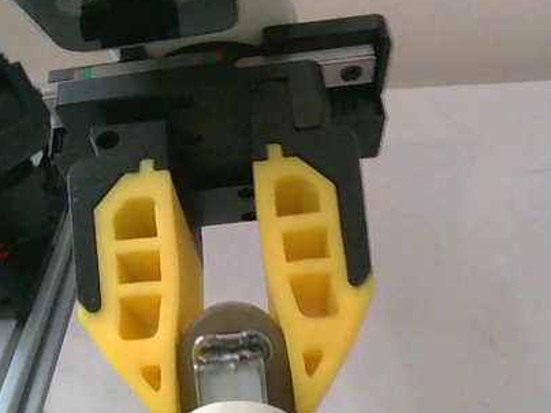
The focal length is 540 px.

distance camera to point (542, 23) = 720 mm.
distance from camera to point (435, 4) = 692 mm.
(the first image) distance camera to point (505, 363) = 354 mm.
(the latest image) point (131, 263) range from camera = 128 mm.
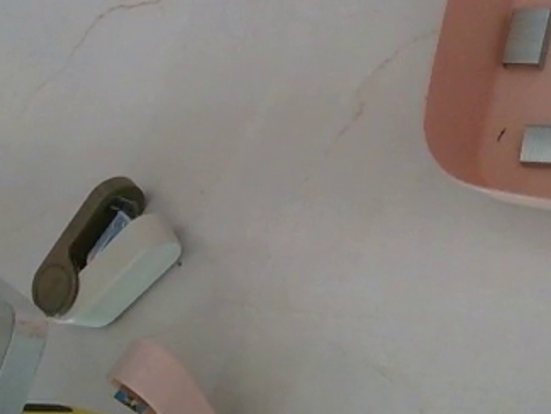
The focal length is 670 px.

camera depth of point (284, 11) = 287 mm.
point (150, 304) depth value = 284 mm.
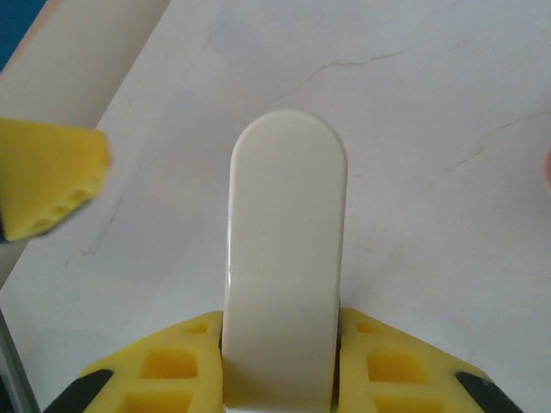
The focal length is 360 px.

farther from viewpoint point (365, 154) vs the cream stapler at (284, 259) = Point (365, 154).
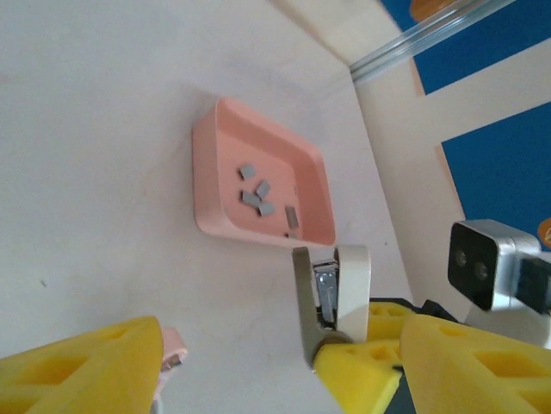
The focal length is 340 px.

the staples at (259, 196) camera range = 373 mm.
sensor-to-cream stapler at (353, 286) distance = 164 mm.
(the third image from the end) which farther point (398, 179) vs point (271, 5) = Point (271, 5).
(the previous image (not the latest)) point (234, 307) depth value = 66 mm.
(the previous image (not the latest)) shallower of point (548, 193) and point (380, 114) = Point (548, 193).
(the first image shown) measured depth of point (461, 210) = 482 mm.
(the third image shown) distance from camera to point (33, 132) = 152 mm.
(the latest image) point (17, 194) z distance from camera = 203 mm.
